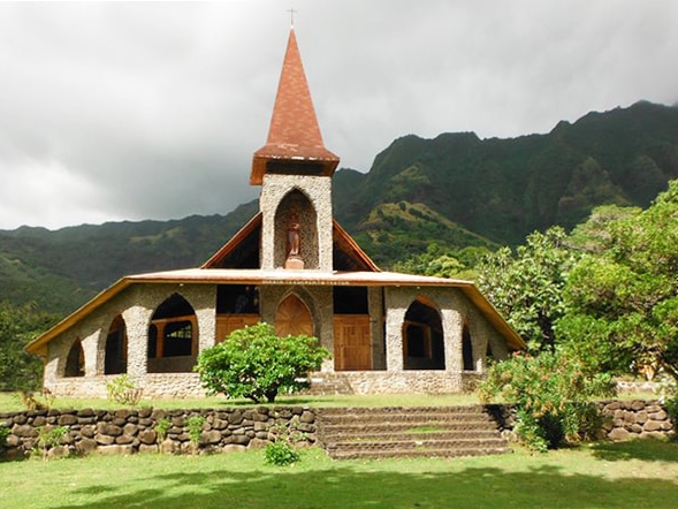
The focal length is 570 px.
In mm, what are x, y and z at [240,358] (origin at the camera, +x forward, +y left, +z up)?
(12217, 2097, -2209)

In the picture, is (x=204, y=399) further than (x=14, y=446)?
Yes

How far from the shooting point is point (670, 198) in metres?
23.1

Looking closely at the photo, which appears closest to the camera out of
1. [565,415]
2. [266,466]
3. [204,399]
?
[266,466]

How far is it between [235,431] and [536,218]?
7241 cm

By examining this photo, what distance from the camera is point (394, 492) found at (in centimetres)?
722

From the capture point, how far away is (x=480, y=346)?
19.4m

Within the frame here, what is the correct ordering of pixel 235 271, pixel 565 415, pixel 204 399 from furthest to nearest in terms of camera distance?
pixel 235 271 > pixel 204 399 > pixel 565 415

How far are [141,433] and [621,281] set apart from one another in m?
8.57

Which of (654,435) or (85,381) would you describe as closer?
(654,435)

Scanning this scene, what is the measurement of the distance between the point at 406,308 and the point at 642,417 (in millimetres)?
8101

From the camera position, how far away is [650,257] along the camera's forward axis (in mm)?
9475

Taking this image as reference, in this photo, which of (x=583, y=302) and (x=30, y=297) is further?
(x=30, y=297)

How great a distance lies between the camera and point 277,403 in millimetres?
12892

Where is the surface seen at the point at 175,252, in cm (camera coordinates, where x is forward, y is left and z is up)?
(7958, 2252, 23)

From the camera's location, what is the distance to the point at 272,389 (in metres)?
12.3

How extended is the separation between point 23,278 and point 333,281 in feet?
154

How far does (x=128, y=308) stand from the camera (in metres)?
17.6

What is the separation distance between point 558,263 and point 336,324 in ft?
31.2

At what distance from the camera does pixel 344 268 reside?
22343mm

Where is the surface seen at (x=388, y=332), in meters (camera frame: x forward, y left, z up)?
(18.33, -1.58, -2.48)

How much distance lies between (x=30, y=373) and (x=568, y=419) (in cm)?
2098

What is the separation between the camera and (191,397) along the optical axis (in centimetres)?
1672
